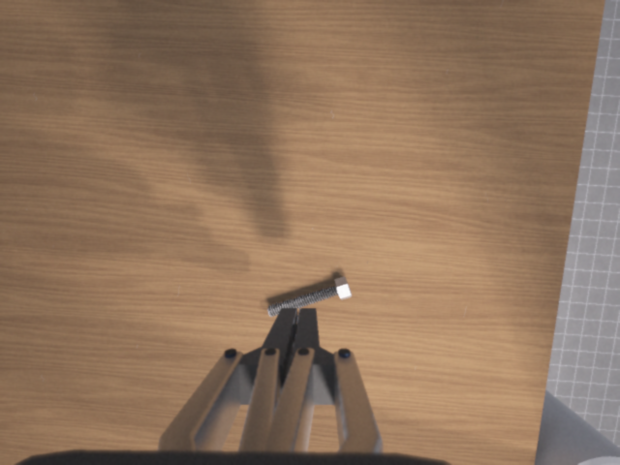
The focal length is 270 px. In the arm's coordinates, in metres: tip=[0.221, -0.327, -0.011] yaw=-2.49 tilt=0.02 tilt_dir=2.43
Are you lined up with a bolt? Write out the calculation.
Bolt: pixel (313, 296)
Where the gripper would land: (304, 285)
Gap right in the image ≈ 0.008 m
Gap up in the image ≈ -0.006 m
Image right, in the arm's axes = (cos(yaw), sin(yaw)) = (cos(-2.49), sin(-2.49)) = (-0.795, -0.606)
Image up, in the arm's axes = (-sin(yaw), cos(yaw)) = (0.606, -0.795)
Move = gap right · image right + gap up · image up = 0.008 · (-0.795, -0.606) + (-0.006) · (0.606, -0.795) = (-0.010, 0.000) m
Goal = tip + move = (0.221, -0.327) + (-0.010, 0.000) = (0.211, -0.327) m
Length of the move = √((-0.010)² + 0.000²) = 0.010 m
Lined up (within 0.02 m)? 0.010 < 0.02, so yes
